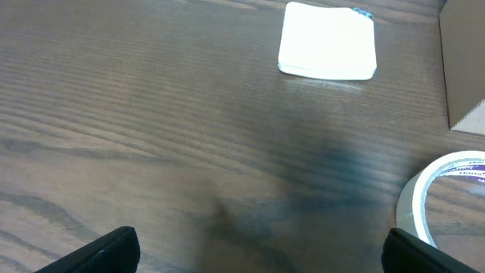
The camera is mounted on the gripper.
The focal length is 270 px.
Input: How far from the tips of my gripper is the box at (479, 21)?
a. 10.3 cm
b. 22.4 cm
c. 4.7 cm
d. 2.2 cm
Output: b. 22.4 cm
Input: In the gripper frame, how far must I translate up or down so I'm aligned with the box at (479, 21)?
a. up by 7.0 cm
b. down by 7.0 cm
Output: a. up by 7.0 cm
